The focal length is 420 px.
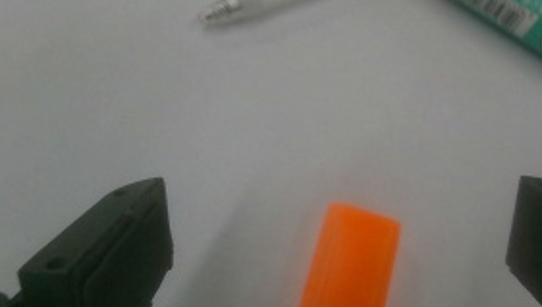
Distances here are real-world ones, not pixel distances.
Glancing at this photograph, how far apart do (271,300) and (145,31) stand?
0.358ft

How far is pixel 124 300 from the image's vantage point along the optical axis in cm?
7.3

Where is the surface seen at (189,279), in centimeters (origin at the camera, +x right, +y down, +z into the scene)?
(-2.5, 3.9, 13.0)

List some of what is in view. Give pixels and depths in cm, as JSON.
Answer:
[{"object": "orange highlighter", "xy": [344, 300], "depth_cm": 11.6}]

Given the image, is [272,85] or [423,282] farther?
[272,85]

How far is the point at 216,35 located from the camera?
165 mm

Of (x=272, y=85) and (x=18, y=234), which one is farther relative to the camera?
(x=272, y=85)

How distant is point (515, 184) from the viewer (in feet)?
0.48

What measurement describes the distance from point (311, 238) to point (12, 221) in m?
0.09

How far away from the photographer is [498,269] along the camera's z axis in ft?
0.44

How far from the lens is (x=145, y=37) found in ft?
0.54

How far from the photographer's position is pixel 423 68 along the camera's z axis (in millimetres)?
163

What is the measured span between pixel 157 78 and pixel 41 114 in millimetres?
41

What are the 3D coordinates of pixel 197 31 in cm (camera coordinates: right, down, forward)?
(-2.8, -4.7, 16.5)

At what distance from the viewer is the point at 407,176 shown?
0.15 meters

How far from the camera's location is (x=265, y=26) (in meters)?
0.17

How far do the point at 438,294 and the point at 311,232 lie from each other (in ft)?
0.15
